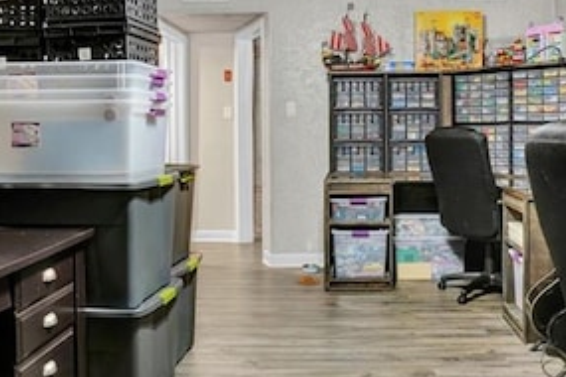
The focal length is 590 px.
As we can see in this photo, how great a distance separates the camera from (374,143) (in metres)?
4.80

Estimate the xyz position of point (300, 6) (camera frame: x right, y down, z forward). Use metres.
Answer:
(0.16, -1.55, 4.93)

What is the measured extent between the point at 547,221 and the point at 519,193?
2.29m

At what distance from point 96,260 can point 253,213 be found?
13.0 feet

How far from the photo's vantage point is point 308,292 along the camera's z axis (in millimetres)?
4330

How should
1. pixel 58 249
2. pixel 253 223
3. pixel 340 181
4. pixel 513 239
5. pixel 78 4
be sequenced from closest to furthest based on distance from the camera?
pixel 58 249 < pixel 78 4 < pixel 513 239 < pixel 340 181 < pixel 253 223

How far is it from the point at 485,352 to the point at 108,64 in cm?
229

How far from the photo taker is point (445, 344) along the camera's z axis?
321 cm

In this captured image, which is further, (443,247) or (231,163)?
(231,163)

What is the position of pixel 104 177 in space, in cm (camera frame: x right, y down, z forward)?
(-65, -5, 227)

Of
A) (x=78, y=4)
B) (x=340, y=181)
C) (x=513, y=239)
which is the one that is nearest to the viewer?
(x=78, y=4)

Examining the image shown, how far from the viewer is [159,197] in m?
2.44

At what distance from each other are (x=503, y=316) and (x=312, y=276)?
1559 millimetres

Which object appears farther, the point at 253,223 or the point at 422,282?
the point at 253,223

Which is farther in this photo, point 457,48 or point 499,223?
point 457,48

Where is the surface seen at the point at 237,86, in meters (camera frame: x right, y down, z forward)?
(-0.44, -1.03, 5.88)

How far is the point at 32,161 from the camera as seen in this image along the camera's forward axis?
2.32 meters

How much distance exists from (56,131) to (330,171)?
292 cm

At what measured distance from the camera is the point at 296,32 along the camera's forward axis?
4.97m

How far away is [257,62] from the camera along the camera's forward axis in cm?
590

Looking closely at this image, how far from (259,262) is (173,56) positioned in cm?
218

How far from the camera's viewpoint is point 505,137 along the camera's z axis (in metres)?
4.49

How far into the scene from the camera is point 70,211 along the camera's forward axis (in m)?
2.28
